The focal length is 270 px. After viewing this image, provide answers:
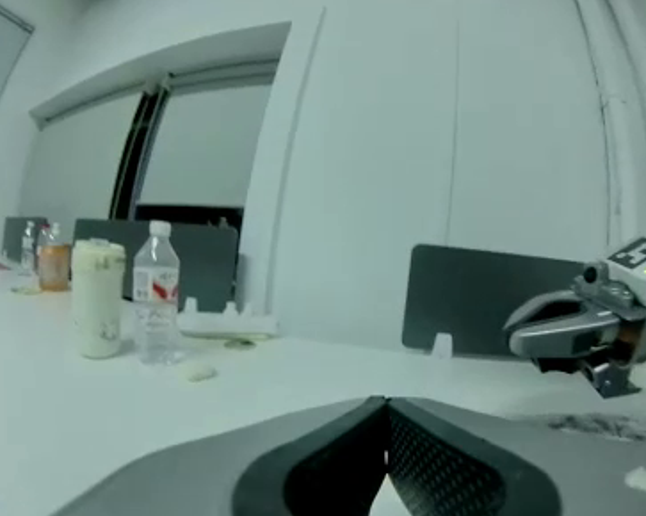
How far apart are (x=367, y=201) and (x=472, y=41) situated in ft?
2.164

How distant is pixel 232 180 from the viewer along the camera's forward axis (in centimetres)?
102.3

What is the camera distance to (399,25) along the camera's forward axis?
715 millimetres

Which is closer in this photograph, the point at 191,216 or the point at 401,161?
the point at 401,161

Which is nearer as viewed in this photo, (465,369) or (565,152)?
(465,369)

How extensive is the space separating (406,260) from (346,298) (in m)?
0.189

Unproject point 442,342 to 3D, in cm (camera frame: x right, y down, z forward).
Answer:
(25.4, 18.6, 52.5)

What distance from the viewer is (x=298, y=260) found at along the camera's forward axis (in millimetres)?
746

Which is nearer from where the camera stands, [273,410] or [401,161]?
[273,410]

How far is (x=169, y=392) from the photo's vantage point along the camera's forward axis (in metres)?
0.337

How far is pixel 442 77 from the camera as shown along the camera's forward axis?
2.194 feet

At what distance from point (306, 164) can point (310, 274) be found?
0.313 meters

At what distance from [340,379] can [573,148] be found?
0.897 metres

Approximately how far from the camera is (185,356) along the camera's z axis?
465mm

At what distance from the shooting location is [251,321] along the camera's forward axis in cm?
63.0

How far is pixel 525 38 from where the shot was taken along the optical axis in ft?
1.956

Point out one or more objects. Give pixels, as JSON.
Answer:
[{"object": "water bottle", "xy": [159, 289]}]

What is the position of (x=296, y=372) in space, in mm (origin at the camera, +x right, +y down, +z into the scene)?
(-51, 197, 448)
